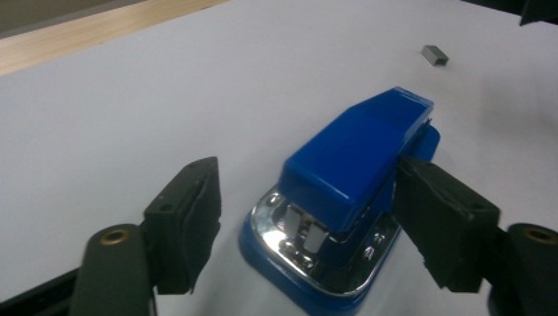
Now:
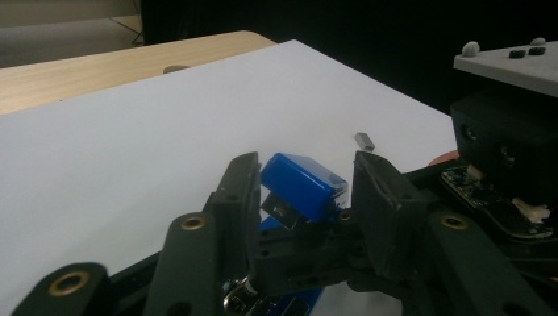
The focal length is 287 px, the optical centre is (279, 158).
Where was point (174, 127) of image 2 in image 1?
[219, 57]
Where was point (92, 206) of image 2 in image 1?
[149, 135]
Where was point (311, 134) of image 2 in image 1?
[370, 53]
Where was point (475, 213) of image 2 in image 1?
moved
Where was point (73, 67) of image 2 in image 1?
[110, 19]
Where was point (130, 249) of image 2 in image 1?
hidden
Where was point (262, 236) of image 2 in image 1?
moved
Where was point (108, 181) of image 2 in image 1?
[160, 111]
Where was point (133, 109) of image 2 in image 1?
[175, 45]
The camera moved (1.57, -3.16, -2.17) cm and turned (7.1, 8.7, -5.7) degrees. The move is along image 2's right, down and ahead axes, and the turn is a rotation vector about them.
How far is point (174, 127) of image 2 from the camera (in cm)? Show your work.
Same point in image 1: (219, 57)
Lens distortion: small
Without the rotation = (219, 57) rotated by (-7.1, -8.7, 5.7) degrees = (184, 85)
Parallax in y = 85 - 127 = -42 px
Pixels from centre = 85 - 158 = -73 px
Depth = (focal length * move down - pixels from centre * move ahead) / parallax = (287 * (-3.16) - (-73) * (-2.17)) / (-42) = (-906.92 - 158.41) / (-42) = -1065.33 / (-42) = 25.4 cm
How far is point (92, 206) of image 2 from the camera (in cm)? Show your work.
Same point in image 1: (149, 135)
Lens distortion: small
Without the rotation = (149, 135) rotated by (-7.1, -8.7, 5.7) degrees = (95, 154)
Parallax in y = 154 - 206 = -52 px
Pixels from centre = 154 - 158 = -4 px
Depth = (focal length * move down - pixels from centre * move ahead) / parallax = (287 * (-3.16) - (-4) * (-2.17)) / (-52) = (-906.92 - 8.68) / (-52) = -915.6 / (-52) = 17.6 cm
